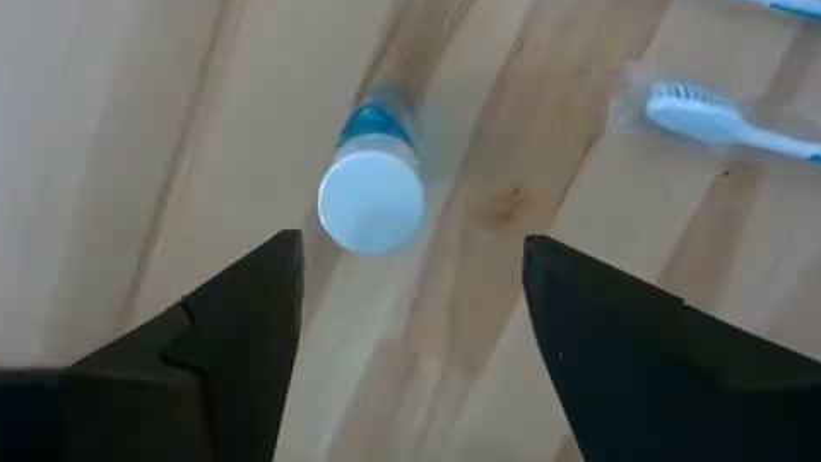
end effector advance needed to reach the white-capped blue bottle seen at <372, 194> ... 0.3 inches.
